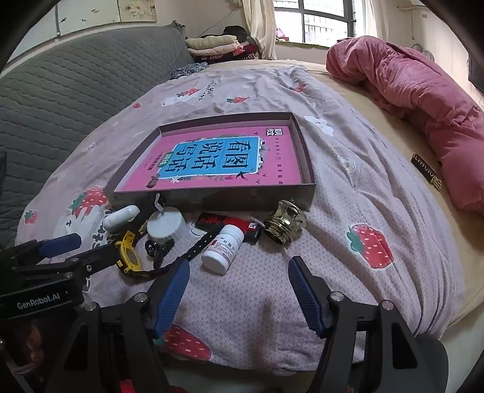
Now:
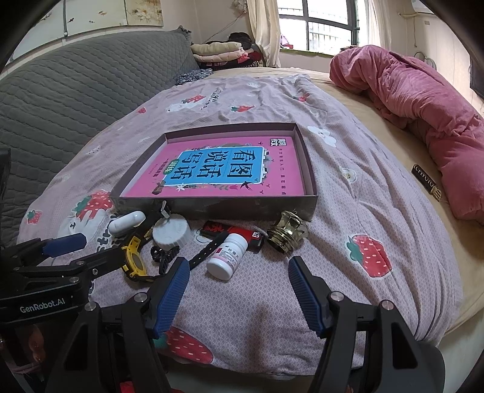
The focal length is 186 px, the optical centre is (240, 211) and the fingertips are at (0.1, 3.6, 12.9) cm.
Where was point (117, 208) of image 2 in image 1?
[112, 203]
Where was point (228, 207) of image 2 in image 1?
[223, 198]
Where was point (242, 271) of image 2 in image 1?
[239, 263]
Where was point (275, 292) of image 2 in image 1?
[273, 285]
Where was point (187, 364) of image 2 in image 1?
[185, 361]
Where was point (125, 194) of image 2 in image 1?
[119, 189]
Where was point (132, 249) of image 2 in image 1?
[126, 244]
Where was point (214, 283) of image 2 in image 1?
[210, 276]
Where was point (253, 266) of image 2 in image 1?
[250, 258]
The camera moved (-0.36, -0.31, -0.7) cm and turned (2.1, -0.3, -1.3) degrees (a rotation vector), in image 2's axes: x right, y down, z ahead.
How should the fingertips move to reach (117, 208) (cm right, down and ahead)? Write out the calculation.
In image 1: (112, 203)
Lens distortion: too large to triangulate
Depth ≈ 25.8 cm
Right of the camera ≈ -20.2 cm
Down from the camera ≈ -0.6 cm
Offset = (right, down, depth) − fingertips = (-20.2, -0.6, 25.8) − (0.1, 3.6, 12.9) = (-20.3, -4.2, 12.9) cm
Would the fingertips close on that exact spot? no
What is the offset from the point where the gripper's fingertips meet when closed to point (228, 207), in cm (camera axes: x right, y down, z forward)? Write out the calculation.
In image 1: (223, 198)
Lens distortion: small
With the camera's turn undone = (223, 198) rotated by (-2.1, 0.3, 1.3) degrees = (224, 204)
Disparity in x = 224 − 228 = -4 px, too small to triangulate
Depth ≈ 21.9 cm
Right of the camera = (x − centre x) × depth / focal length = (228 − 240) × 21.9 / 186 = -1.4 cm
Down from the camera = (y − centre y) × depth / focal length = (207 − 211) × 21.9 / 186 = -0.5 cm
Offset = (right, down, depth) − fingertips = (-1.4, -0.5, 21.9) − (0.1, 3.6, 12.9) = (-1.5, -4.1, 9.0) cm
Would the fingertips close on that exact spot? no
